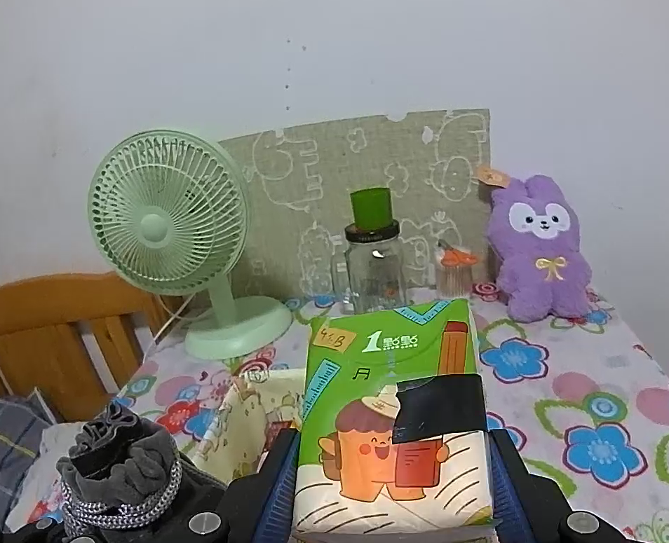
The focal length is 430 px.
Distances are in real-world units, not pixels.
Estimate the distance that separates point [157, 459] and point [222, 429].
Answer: A string stretched from point [157, 459] to point [222, 429] would measure 20.0 centimetres.
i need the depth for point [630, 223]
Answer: Point [630, 223] is at a depth of 60.8 centimetres.
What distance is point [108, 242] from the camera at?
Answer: In camera coordinates, point [108, 242] has a depth of 50.9 centimetres.
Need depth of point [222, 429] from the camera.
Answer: The z-distance from the camera to point [222, 429] is 29.9 centimetres.
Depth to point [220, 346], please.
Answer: The depth at point [220, 346] is 59.3 centimetres.
